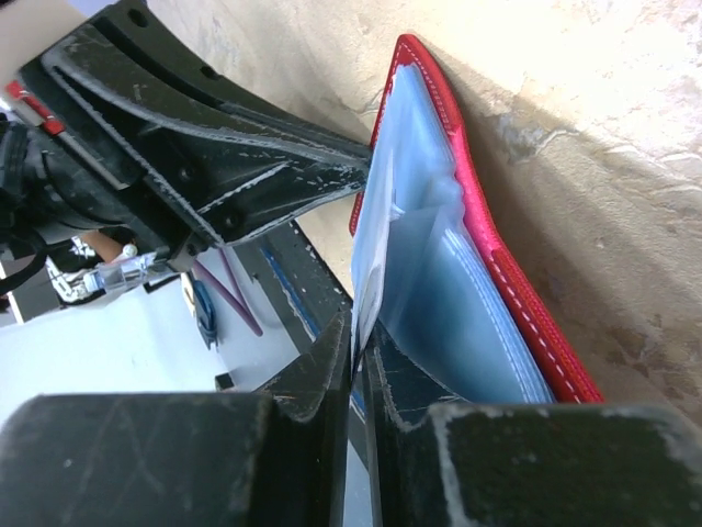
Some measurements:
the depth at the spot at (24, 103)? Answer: Approx. 0.148 m.
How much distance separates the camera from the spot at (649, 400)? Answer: Approx. 0.114 m.
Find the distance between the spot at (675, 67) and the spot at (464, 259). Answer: Approx. 0.060 m.
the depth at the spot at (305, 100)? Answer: Approx. 0.233 m.
